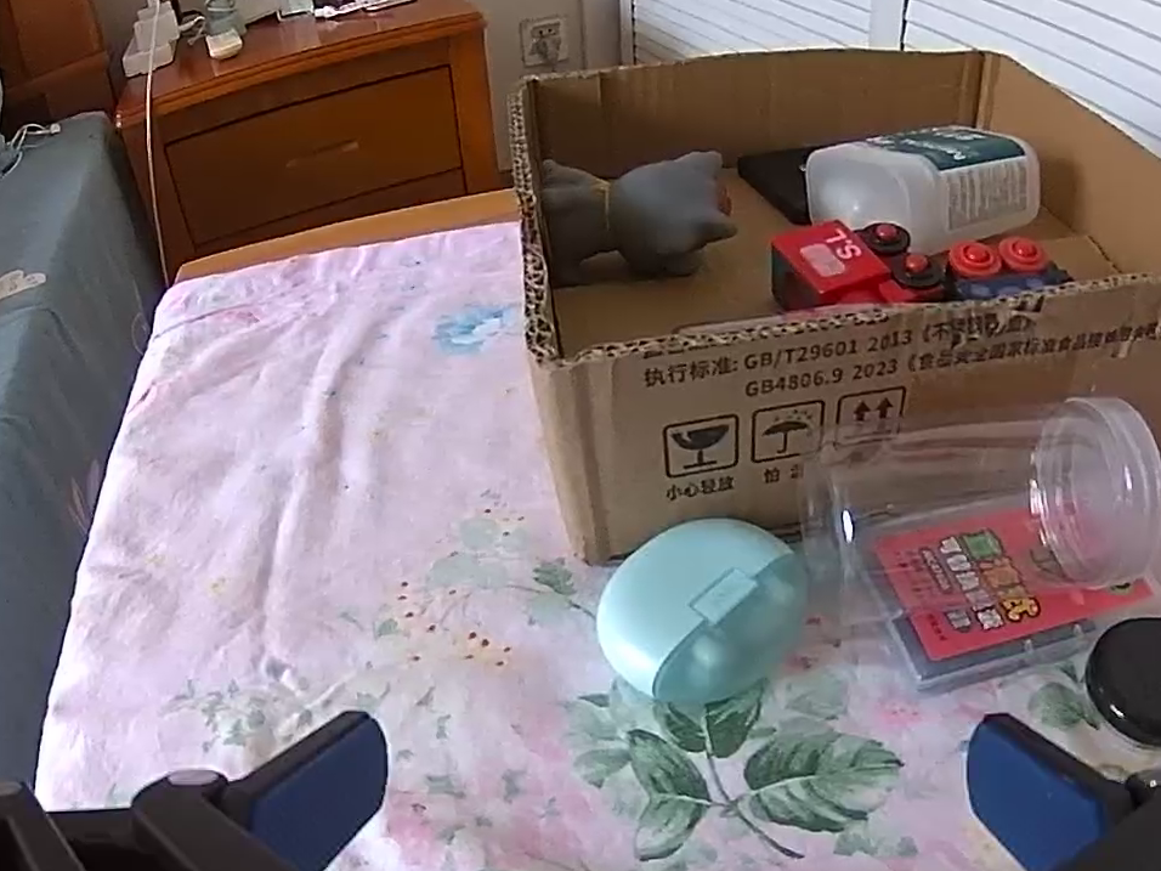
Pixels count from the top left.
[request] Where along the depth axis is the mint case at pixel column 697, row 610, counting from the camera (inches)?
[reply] 9.1 inches.
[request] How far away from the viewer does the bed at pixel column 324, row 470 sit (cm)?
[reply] 30.4 centimeters.
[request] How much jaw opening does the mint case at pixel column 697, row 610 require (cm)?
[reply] 5.0 centimeters.
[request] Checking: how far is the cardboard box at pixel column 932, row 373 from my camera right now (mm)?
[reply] 241 millimeters.
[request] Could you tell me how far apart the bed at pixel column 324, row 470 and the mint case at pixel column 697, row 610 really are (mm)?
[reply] 155 millimeters.
